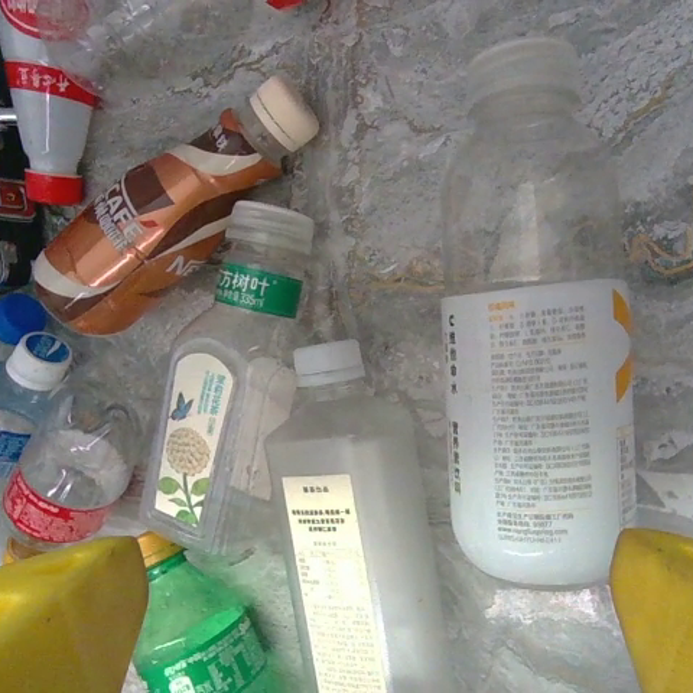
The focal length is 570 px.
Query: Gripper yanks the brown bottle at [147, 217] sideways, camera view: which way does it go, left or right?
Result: right
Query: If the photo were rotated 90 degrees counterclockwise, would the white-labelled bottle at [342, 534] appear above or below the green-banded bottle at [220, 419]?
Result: above
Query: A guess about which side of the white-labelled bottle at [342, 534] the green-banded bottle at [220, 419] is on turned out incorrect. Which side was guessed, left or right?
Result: right
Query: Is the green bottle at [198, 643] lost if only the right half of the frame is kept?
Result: yes
